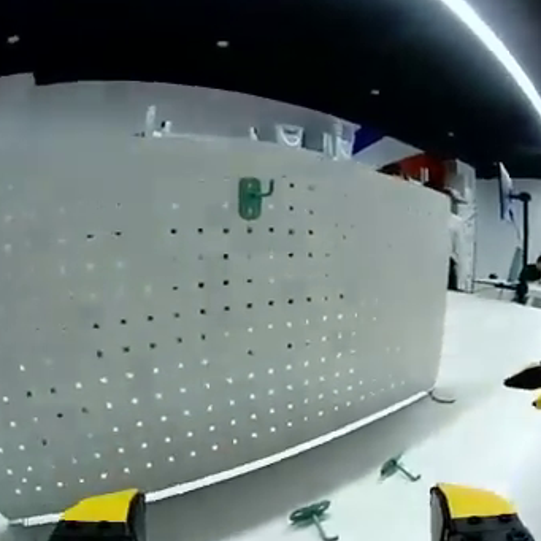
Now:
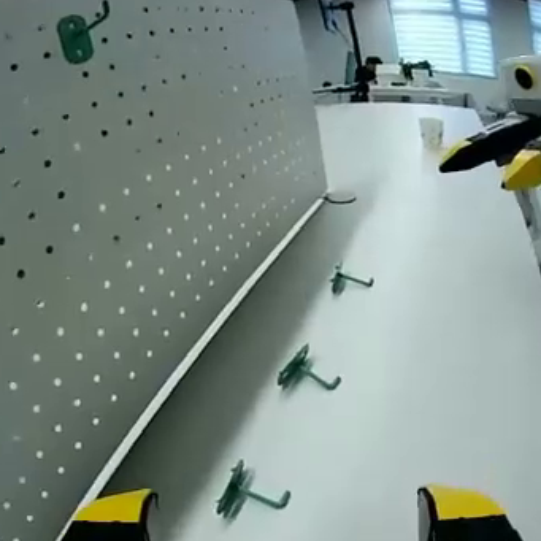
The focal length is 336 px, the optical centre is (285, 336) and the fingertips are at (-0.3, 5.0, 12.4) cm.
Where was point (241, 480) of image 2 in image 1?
out of view
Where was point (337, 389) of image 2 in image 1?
out of view
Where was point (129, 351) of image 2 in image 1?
[200, 437]
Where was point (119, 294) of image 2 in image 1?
[213, 396]
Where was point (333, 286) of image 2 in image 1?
[384, 469]
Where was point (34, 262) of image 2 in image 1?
[166, 342]
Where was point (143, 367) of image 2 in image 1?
[205, 453]
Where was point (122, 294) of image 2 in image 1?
[215, 397]
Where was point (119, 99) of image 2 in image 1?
[270, 257]
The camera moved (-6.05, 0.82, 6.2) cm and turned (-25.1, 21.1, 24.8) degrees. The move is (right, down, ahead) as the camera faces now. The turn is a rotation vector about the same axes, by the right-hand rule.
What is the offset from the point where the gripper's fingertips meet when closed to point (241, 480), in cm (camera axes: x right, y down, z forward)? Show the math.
Same point in image 1: out of view, so can't triangulate
Estimated depth ≈ 22.9 cm
Right of the camera ≈ -3.2 cm
Down from the camera ≈ 10.5 cm
From the fingertips = (right, down, depth) - fingertips = (-3.2, 10.5, 22.9) - (-0.3, 5.0, 12.4) = (-2.9, 5.5, 10.5) cm
If I closed now, would that point be between the fingertips? no
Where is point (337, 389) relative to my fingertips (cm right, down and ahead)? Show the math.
Same point in image 1: out of view, so can't triangulate
Estimated depth ≈ 27.8 cm
Right of the camera ≈ 4.4 cm
Down from the camera ≈ 4.5 cm
From the fingertips = (right, down, depth) - fingertips = (4.4, 4.5, 27.8) - (-0.3, 5.0, 12.4) = (4.7, -0.5, 15.4) cm
If I closed now, would that point be between the fingertips? no
